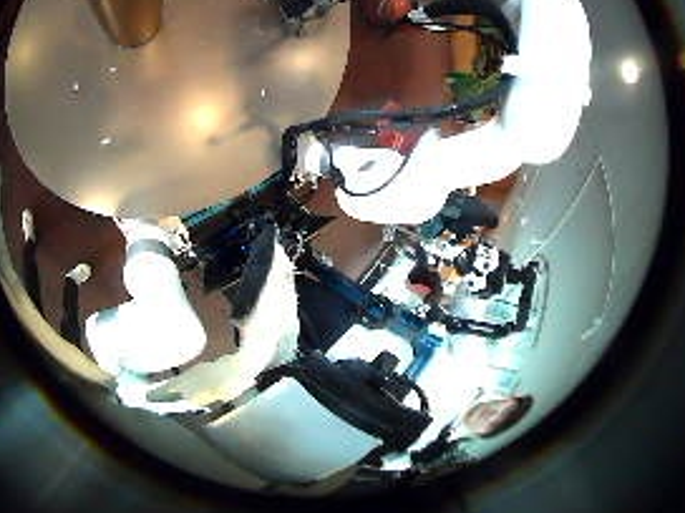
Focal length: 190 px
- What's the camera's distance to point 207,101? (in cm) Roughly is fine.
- 20 cm.
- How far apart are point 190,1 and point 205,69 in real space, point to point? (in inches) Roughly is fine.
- 5 in.
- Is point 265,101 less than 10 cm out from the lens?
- No.
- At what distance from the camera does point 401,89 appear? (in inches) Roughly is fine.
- 70 in.
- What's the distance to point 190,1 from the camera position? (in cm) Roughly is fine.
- 4 cm.
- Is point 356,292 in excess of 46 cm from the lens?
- Yes.
